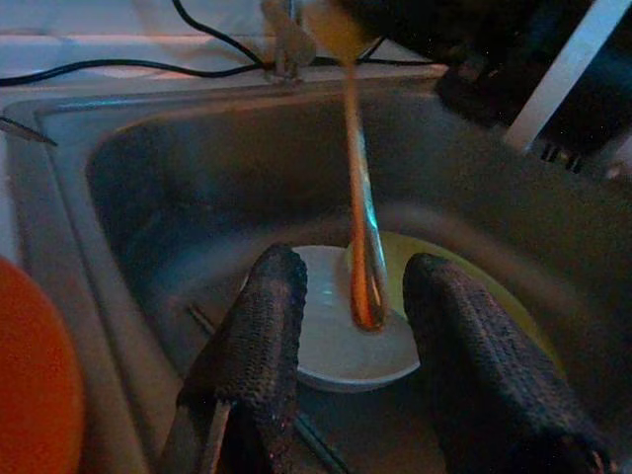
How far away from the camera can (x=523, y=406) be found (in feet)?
0.18

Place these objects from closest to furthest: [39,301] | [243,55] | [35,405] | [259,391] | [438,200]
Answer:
[259,391] < [35,405] < [39,301] < [243,55] < [438,200]

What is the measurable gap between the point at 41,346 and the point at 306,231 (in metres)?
0.36

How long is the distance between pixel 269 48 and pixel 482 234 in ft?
1.13

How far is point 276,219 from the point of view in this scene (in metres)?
0.45

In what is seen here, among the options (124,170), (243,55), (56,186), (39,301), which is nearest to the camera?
(39,301)

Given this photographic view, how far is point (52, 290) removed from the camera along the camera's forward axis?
15.4cm

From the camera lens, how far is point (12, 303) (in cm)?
13.8

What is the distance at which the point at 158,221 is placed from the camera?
35.6 cm

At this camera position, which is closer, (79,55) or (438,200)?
(79,55)

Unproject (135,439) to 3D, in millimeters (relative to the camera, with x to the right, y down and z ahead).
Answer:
(-51, 56, 111)

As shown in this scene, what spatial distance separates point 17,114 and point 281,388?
0.34 metres

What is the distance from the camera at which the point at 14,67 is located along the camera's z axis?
1.122ft

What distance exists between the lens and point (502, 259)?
48.7 centimetres

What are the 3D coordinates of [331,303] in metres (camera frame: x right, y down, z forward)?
(0.011, 0.060, 0.372)

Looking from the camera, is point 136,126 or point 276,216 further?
point 276,216

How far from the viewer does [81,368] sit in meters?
0.12

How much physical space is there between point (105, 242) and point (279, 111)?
0.860 feet

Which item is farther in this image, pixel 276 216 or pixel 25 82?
pixel 276 216

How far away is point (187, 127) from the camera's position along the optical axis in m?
0.35

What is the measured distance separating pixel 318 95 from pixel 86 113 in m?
0.23

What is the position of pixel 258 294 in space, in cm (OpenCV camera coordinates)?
(-1.2, 1.0, 7.5)

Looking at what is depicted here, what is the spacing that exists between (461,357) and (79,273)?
158 mm
